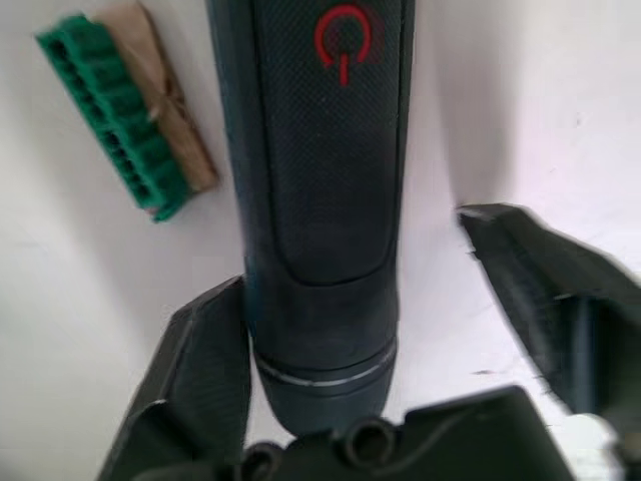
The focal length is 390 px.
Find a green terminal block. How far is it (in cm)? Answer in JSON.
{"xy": [78, 47], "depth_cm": 7.9}
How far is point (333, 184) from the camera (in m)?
0.075
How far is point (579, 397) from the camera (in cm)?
6.5
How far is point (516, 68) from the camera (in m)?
0.090
